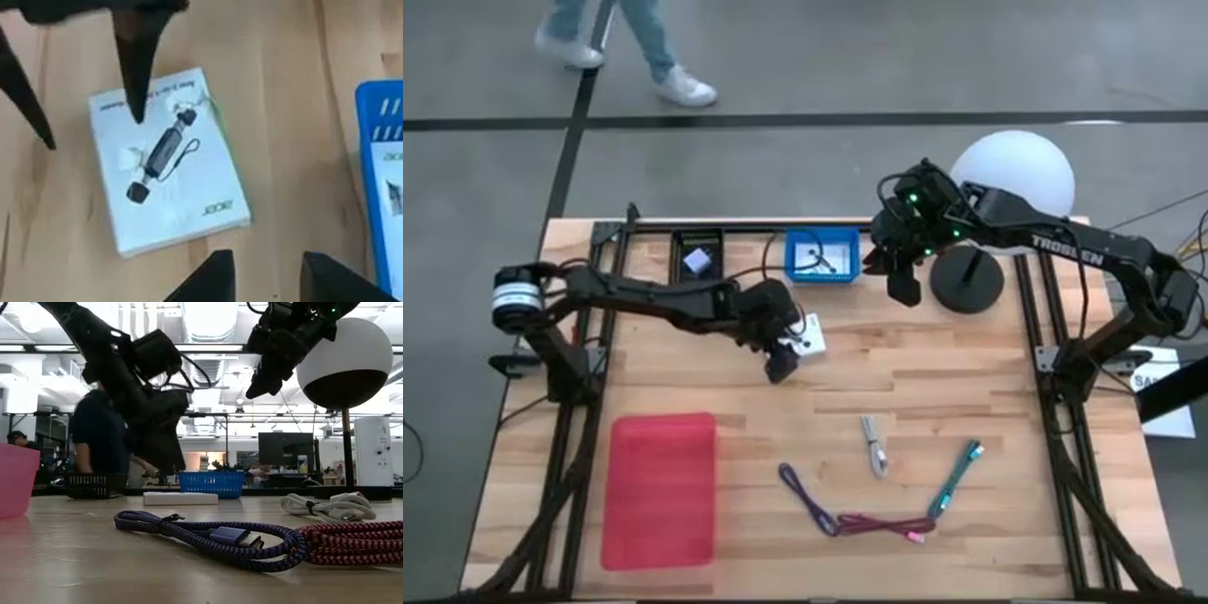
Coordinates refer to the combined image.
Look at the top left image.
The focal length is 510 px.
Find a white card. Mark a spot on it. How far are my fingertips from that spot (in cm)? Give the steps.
Where the fingertips would meet: at (276, 278), depth: about 10.9 cm
White card: at (165, 181), depth: about 32.3 cm
Ahead = object depth - fingertip depth = 32.3 - 10.9 = 21.4 cm
Right of the fingertips: about -4.9 cm
Down from the fingertips: about -2.5 cm
Total distance = sqrt(ahead^2 + right^2 + down^2) = sqrt(21.4^2 + (-4.9)^2 + (-2.5)^2) = 22.1 cm
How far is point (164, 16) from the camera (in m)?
0.263
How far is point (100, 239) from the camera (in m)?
0.326
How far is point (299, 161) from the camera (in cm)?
34.3
